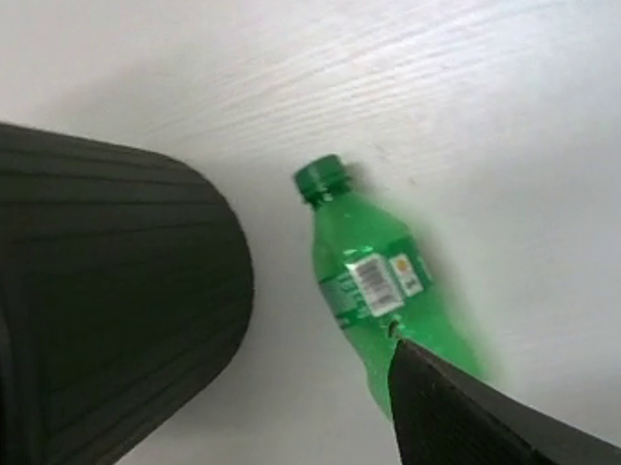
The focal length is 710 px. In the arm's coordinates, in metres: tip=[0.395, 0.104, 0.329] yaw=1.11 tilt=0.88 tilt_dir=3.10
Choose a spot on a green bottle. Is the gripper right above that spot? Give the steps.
Green bottle: at (377, 286)
Where the gripper would land: (418, 256)
Error right in the picture: about -0.019 m
Error up in the picture: about -0.016 m
Picture right, in the arm's axes = (cos(yaw), sin(yaw)) = (cos(1.11), sin(1.11)) = (0.445, 0.896)
Picture up, in the arm's axes = (-sin(yaw), cos(yaw)) = (-0.896, 0.445)
Move = error right * picture right + error up * picture up = -0.019 * (0.445, 0.896) + (-0.016) * (-0.896, 0.445) = (0.006, -0.024) m
Target = tip + move = (0.395, 0.104) + (0.006, -0.024) = (0.401, 0.080) m
Distance to move = sqrt(0.006^2 + (-0.024)^2) = 0.025 m
Lined up (within 0.02 m)? 0.025 >= 0.02, so no
